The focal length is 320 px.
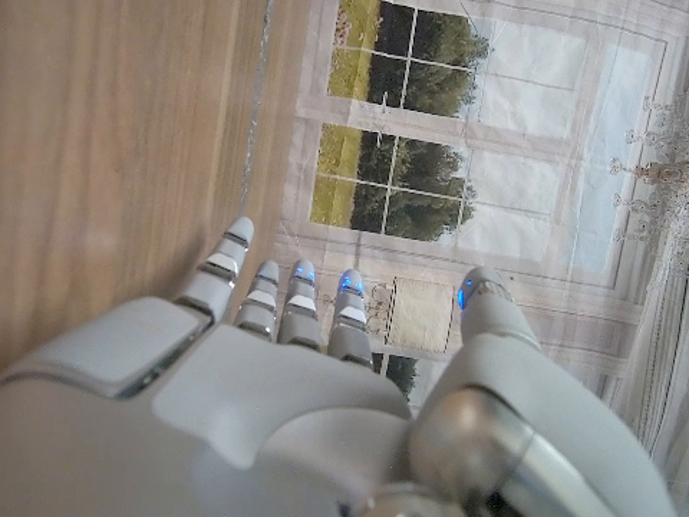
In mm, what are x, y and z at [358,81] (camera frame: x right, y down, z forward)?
(22, -268, 533)

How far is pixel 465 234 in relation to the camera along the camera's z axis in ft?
1.835

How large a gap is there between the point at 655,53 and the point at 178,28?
0.767 m

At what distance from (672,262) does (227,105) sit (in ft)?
2.531

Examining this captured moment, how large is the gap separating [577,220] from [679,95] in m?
0.255

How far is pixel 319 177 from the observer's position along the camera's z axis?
21.10 inches

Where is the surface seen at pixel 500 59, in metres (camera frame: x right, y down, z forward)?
(0.256, -0.302, 0.544)

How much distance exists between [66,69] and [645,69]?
794 millimetres

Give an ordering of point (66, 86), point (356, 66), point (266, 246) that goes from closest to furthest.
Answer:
point (66, 86) → point (266, 246) → point (356, 66)

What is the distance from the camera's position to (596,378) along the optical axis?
0.592m

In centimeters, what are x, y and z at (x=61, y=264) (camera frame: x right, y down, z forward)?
(-8.0, 0.2, 8.7)

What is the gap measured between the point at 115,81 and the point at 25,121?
36mm

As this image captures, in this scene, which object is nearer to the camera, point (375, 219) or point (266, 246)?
point (266, 246)

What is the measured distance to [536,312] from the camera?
0.579 meters

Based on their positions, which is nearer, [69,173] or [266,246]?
[69,173]

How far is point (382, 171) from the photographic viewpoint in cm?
54.3

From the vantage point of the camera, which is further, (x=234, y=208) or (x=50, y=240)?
(x=234, y=208)

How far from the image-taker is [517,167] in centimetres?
55.7

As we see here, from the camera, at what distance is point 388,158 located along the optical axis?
54.3 cm

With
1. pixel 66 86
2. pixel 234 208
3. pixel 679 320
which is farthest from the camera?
pixel 679 320

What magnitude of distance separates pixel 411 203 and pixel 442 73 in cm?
20.0

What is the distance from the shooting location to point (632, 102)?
0.568 metres

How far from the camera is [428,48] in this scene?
537 millimetres
